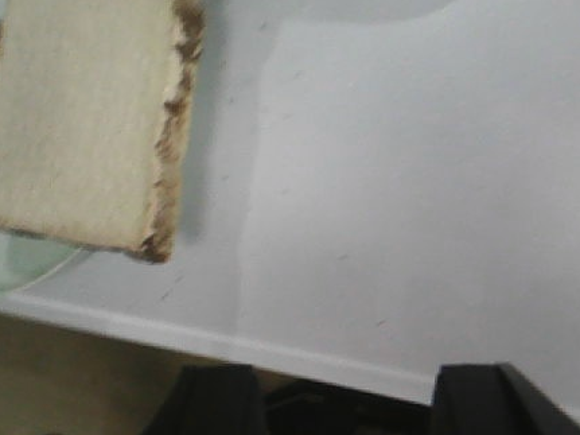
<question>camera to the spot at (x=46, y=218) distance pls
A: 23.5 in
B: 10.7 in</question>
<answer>B: 10.7 in</answer>
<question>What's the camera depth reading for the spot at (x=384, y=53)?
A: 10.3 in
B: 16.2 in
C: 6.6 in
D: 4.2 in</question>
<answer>A: 10.3 in</answer>
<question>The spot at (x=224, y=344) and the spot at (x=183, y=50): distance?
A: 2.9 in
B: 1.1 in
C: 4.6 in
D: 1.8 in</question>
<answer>C: 4.6 in</answer>
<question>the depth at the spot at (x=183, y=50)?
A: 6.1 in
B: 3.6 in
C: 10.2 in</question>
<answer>C: 10.2 in</answer>
